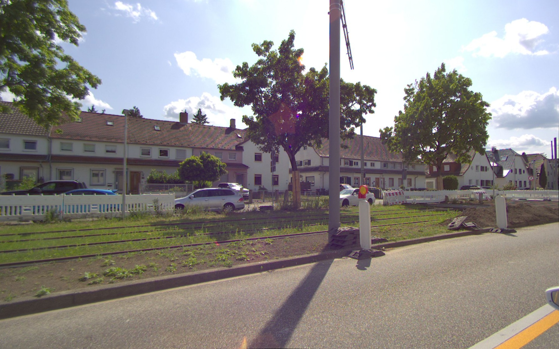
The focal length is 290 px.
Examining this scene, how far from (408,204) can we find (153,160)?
2463cm

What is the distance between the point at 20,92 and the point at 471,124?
31785 mm

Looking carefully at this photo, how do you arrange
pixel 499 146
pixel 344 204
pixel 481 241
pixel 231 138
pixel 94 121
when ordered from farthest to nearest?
pixel 499 146, pixel 231 138, pixel 94 121, pixel 344 204, pixel 481 241

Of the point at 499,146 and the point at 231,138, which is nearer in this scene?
the point at 231,138

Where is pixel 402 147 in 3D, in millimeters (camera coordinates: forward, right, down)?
(24586, 10398, -2424)

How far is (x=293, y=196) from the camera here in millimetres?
18135

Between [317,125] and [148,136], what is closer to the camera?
[317,125]

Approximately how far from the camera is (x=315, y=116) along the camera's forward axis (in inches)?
657

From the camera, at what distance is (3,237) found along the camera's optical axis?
26.6 feet

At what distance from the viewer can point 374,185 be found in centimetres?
3921

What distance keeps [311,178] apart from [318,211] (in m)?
27.6

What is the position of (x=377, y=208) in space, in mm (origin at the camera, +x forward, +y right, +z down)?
(17497, 5824, 1891)

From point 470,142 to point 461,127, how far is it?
2348 mm

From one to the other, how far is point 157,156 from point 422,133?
25.8 metres

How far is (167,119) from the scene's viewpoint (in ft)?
115

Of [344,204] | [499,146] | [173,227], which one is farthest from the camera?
[499,146]

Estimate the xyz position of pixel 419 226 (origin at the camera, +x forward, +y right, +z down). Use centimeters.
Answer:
(962, 463, 160)

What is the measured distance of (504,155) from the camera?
67.3 m

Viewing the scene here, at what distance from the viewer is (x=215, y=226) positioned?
10267 millimetres

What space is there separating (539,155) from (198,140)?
88.6 metres

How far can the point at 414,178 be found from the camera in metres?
53.7

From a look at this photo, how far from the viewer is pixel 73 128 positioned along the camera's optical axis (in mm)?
27601

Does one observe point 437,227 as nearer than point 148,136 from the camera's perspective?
Yes
